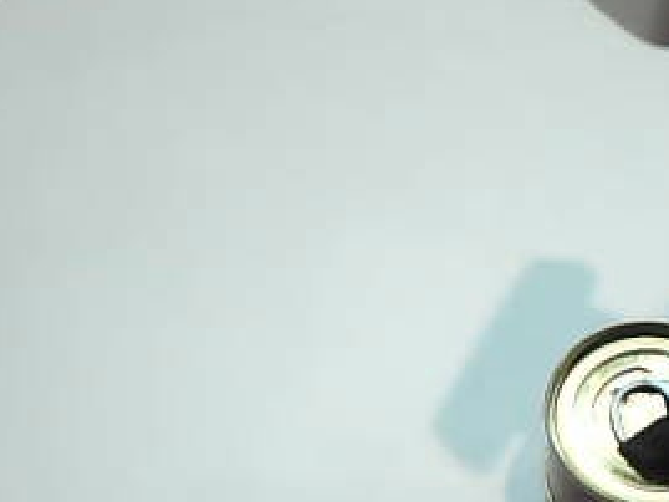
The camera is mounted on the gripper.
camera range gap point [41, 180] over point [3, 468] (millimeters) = 73
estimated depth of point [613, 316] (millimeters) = 379
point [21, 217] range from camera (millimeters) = 442
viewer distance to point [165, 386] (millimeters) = 389
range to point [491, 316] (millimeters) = 386
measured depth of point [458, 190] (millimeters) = 421
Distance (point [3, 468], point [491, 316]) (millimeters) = 170
